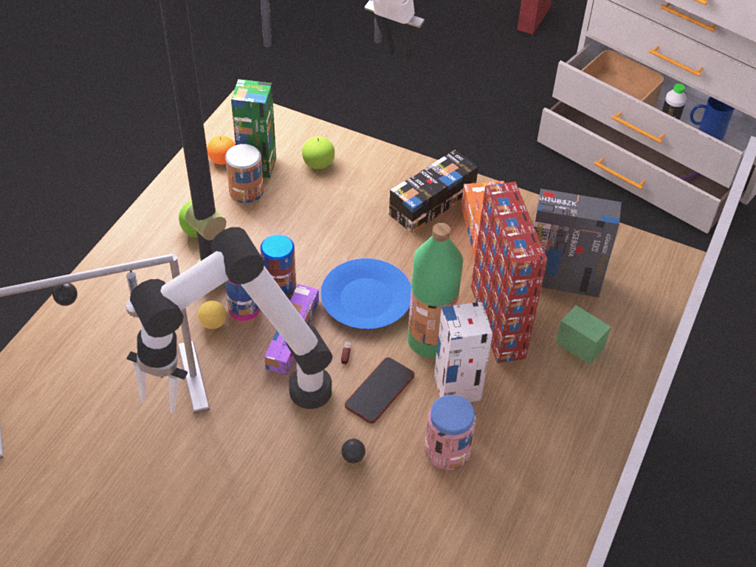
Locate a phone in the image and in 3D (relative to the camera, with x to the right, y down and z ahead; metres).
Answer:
(379,390), at (0.003, 0.198, 2.028)

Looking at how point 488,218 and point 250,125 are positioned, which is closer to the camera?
point 488,218

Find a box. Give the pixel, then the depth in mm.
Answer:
[431,190], 2277 mm

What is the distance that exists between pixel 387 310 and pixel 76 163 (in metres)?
1.566

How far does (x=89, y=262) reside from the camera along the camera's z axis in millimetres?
2224

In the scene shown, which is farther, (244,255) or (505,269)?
(505,269)

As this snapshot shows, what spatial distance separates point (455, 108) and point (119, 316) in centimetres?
172.2

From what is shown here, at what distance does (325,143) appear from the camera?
237.9 centimetres

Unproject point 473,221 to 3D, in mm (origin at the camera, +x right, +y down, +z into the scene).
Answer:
(195, -126, 2235)

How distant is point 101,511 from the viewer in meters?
1.860

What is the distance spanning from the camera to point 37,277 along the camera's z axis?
303.7cm

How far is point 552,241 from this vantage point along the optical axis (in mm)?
2107

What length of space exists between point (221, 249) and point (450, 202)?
2.651 feet

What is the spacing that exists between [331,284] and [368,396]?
0.276m

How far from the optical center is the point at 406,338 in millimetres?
2119

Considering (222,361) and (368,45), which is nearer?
(222,361)

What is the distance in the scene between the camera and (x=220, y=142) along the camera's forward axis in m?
2.380

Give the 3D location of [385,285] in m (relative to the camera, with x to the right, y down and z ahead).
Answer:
(0.016, 0.004, 2.200)

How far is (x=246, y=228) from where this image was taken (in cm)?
229.6
